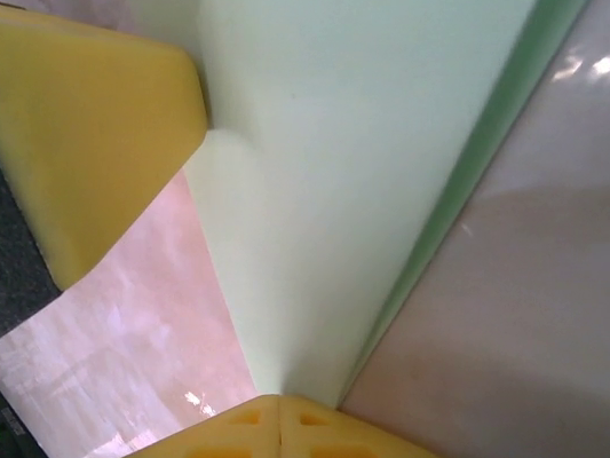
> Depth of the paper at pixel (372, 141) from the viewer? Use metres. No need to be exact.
0.06 m
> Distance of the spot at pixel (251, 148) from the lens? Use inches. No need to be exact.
3 in
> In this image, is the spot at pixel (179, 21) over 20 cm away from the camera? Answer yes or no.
no
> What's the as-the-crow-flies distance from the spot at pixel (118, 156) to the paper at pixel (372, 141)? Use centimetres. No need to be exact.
3 cm
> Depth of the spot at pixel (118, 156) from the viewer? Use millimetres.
60 mm
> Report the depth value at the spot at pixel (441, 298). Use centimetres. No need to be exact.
6 cm
